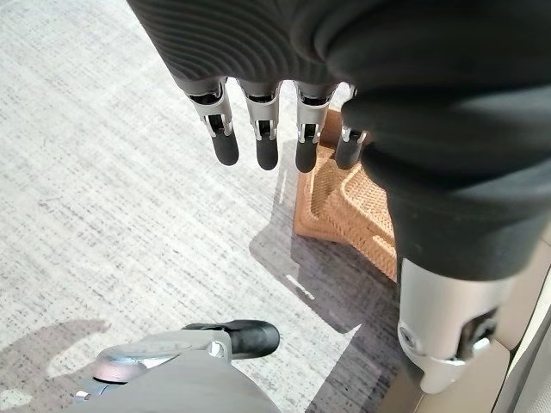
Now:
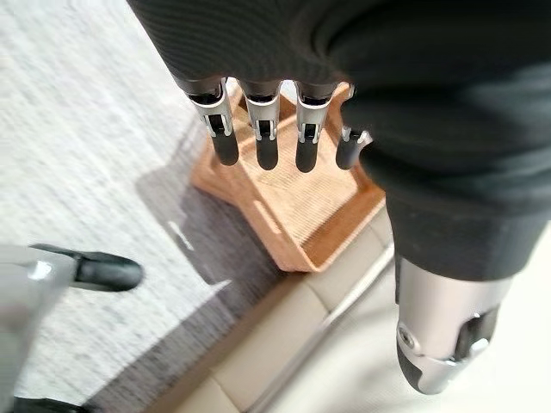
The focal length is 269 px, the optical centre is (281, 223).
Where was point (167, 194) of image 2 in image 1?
[278, 250]
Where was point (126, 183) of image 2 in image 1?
[242, 250]
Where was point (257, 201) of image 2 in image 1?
[377, 236]
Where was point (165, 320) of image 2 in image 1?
[311, 380]
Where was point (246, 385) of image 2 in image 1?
out of view
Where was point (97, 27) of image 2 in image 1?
[188, 125]
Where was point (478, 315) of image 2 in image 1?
on the gripper
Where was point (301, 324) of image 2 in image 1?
[481, 369]
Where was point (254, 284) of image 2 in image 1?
[387, 323]
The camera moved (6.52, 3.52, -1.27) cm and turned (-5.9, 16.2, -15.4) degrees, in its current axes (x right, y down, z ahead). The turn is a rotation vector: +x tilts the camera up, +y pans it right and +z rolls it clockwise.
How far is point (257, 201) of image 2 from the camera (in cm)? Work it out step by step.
Same point in image 1: (377, 236)
Lens distortion: small
Corrected for the turn = (377, 236) rotated by (5.9, -16.2, 15.4) degrees = (295, 222)
Shift in x = 295 - 257 = 38 px
Pixels from centre = 295 - 281 = 14 px
Depth = (focal length × move right - pixels from centre × move ahead) / shift = (269 × 6.52 - 14 × (-1.27)) / 38 = (1753.88 - (-17.78)) / 38 = 1771.66 / 38 = 46.6 cm
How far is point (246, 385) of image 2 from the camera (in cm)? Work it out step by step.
Same point in image 1: out of view, so can't triangulate
Estimated depth ≈ 39.1 cm
